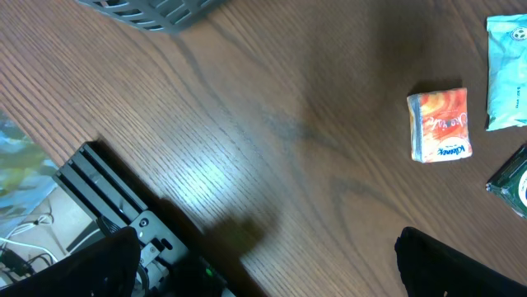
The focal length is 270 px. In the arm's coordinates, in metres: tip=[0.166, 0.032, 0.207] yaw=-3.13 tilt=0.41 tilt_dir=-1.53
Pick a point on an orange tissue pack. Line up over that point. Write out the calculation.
Orange tissue pack: pixel (438, 108)
Going straight down, the gripper lands at: (266, 168)
Offset right in the image ≈ 0.176 m
Offset up in the image ≈ 0.067 m
Image right, in the arm's axes = (cos(yaw), sin(yaw)) = (cos(-3.13), sin(-3.13)) = (-1.000, -0.012)
Image up, in the arm's axes = (-sin(yaw), cos(yaw)) = (0.012, -1.000)
Move = offset right × image right + offset up × image up = 0.176 × (-1.000, -0.012) + 0.067 × (0.012, -1.000) = (-0.175, -0.069) m
Target = tip + move = (0.166, 0.032) + (-0.175, -0.069) = (-0.009, -0.037) m
Length of the move = √((-0.175)² + (-0.069)²) = 0.188 m
Lined up before moving (within 0.02 m)? 0.188 ≥ 0.02, so no
